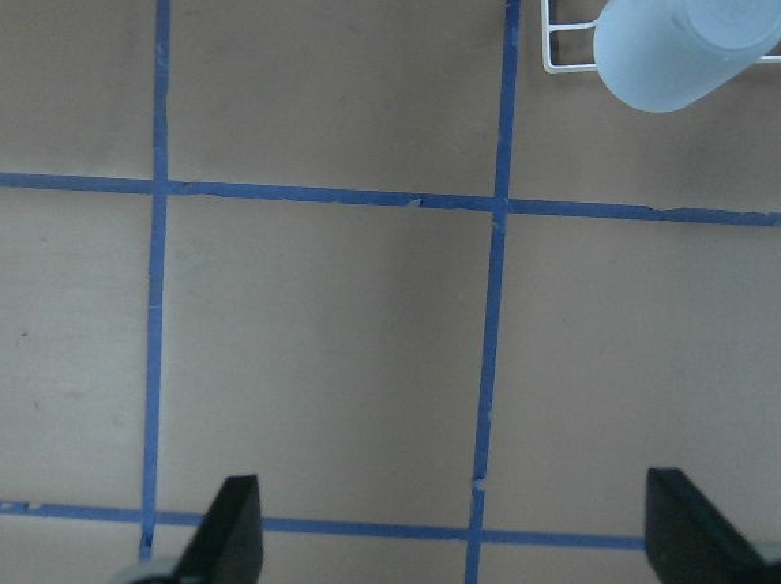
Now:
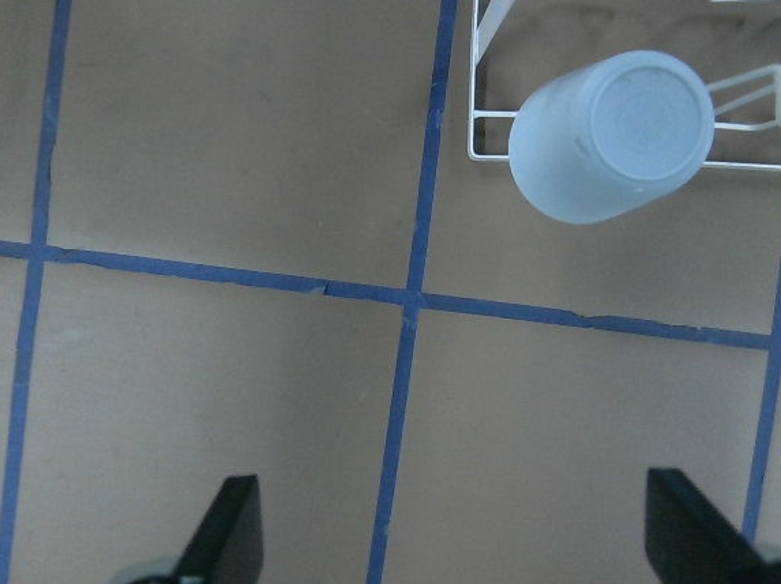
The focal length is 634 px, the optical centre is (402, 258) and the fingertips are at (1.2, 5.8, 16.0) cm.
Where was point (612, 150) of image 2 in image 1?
[705, 24]
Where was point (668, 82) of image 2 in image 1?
out of view
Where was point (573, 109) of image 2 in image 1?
out of view
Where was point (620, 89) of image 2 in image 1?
out of view
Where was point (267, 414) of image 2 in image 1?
[376, 318]
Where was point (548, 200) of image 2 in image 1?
[636, 88]
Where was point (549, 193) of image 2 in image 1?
[639, 79]
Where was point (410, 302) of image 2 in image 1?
[499, 209]
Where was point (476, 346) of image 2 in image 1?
[561, 244]
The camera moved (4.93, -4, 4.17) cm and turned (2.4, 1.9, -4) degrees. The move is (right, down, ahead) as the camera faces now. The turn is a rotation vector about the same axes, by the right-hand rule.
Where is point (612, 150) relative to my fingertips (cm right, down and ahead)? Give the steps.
In image 1: (705, 24)
Lens distortion: small
Without the rotation = (705, 24) rotated by (-2.4, -1.9, 4) degrees = (690, 77)
Disparity in x = 690 - 612 = 78 px
Pixels from centre = 690 - 402 = 288 px
Depth = (focal length × move right - pixels from centre × move ahead) / disparity = (634 × 4.93 - 288 × 4.17) / 78 = (3125.62 - 1200.96) / 78 = 1924.66 / 78 = 24.7 cm
Right of the camera = (x - centre x) × depth / focal length = (612 - 402) × 24.7 / 634 = 8.2 cm
Down from the camera = (y - centre y) × depth / focal length = (150 - 258) × 24.7 / 634 = -4.2 cm
Offset = (right, down, depth) - fingertips = (8.2, -4.2, 24.7) - (1.2, 5.8, 16.0) = (7.0, -10.0, 8.7) cm
Between the fingers? no
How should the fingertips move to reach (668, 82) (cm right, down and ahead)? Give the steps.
In image 1: out of view, so can't triangulate
Depth ≈ 24.4 cm
Right of the camera = (x - centre x) × depth / focal length = (668 - 402) × 24.4 / 634 = 10.2 cm
Down from the camera = (y - centre y) × depth / focal length = (82 - 258) × 24.4 / 634 = -6.8 cm
Offset = (right, down, depth) - fingertips = (10.2, -6.8, 24.4) - (1.2, 5.8, 16.0) = (9.0, -12.6, 8.4) cm
Between the fingers? no
